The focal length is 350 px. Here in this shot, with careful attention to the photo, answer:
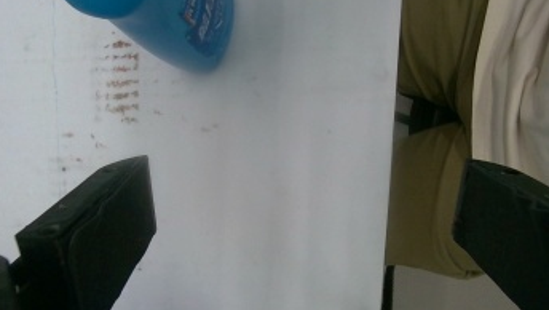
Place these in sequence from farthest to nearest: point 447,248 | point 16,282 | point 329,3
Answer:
1. point 447,248
2. point 329,3
3. point 16,282

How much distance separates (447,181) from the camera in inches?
15.24

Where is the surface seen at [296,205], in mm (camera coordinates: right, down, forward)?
(19, 44, 307)

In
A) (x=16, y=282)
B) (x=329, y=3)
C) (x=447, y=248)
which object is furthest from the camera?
(x=447, y=248)

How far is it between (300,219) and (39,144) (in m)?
0.247

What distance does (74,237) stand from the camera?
0.062 meters

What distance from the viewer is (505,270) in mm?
78

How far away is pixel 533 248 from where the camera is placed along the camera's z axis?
7.0cm

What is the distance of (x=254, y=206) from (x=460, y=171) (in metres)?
0.236

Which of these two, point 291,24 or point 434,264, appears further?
point 434,264

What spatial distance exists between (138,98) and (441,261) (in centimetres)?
37.9

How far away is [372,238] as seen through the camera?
0.307m

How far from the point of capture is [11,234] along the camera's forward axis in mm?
322

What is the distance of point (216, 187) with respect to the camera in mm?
308

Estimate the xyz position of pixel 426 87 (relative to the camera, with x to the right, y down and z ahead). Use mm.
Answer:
(186, -83, 425)

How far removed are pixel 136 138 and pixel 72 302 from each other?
0.262 metres

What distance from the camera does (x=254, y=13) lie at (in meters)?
0.290

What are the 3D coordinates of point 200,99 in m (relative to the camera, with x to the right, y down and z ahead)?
(-0.065, -0.048, 0.300)

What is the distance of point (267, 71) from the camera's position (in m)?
0.295

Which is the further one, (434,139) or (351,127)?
(434,139)

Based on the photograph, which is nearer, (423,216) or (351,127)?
(351,127)

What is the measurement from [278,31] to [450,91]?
24.2 centimetres

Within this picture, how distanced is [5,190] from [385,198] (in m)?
0.348
